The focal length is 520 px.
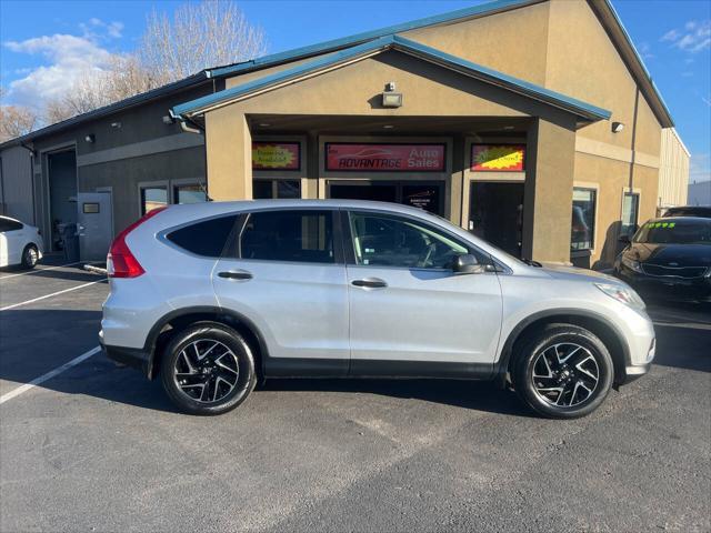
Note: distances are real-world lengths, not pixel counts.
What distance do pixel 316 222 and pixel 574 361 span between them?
7.84 ft

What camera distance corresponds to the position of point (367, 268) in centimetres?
417

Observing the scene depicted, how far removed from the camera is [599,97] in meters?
13.7

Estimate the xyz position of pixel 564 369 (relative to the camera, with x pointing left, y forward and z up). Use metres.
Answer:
(-1.68, 4.18, -0.83)

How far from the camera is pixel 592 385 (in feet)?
13.8

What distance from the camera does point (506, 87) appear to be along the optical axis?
29.3 ft

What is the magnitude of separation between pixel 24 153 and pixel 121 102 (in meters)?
10.9

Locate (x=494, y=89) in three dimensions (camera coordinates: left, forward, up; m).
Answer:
(-2.41, 9.00, 3.06)

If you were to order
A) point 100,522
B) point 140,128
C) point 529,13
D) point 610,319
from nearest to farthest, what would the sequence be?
point 100,522 < point 610,319 < point 529,13 < point 140,128

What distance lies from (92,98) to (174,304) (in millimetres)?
35479

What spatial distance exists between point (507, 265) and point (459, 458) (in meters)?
1.54

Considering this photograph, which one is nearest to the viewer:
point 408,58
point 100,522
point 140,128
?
point 100,522

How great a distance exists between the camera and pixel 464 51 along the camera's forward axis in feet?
38.1

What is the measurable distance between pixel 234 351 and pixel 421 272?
64.2 inches

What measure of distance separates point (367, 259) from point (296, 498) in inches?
74.3

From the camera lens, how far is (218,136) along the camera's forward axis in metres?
8.88

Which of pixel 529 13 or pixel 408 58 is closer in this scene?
pixel 408 58

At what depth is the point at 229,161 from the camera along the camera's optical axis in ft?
29.2

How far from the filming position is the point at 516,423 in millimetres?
4145

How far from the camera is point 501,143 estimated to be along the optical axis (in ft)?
39.2

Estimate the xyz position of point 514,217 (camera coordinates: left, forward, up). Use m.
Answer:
(-3.76, 12.27, 1.16)

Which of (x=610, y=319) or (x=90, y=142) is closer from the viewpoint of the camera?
(x=610, y=319)

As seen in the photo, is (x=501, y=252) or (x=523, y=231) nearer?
(x=501, y=252)
